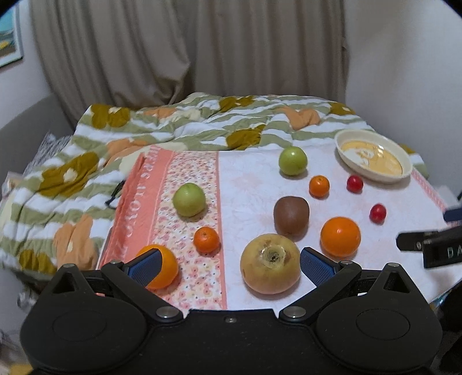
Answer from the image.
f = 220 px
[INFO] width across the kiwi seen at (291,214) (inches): 2.0
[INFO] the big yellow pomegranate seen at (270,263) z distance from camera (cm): 21.7
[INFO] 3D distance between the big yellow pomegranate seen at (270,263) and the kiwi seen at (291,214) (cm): 9.3
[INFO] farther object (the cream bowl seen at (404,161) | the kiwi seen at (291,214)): cream bowl
